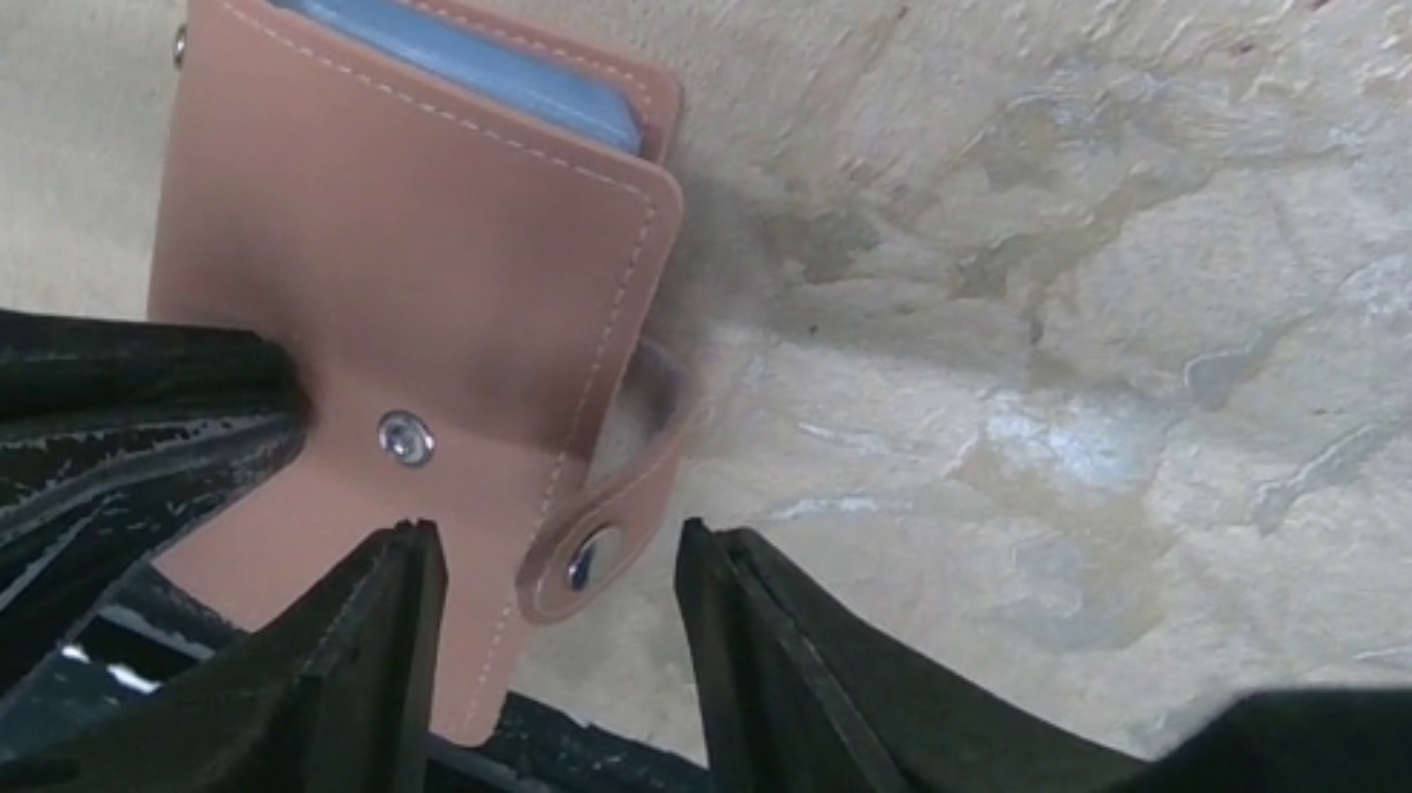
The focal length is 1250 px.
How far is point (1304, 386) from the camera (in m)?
0.162
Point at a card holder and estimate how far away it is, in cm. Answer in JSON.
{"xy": [421, 191], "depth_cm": 16.1}
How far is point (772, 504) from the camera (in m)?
0.196
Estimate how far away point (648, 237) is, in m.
0.152
